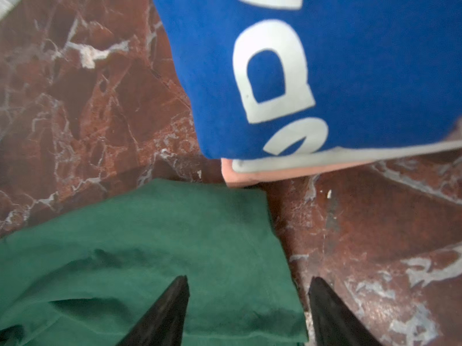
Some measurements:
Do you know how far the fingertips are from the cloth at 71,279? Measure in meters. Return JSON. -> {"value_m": 0.212}
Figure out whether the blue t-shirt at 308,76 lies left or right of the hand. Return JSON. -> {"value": "right"}
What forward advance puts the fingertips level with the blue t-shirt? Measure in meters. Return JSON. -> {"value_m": 0.005}
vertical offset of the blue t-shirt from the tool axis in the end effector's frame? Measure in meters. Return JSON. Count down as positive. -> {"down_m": -0.086}
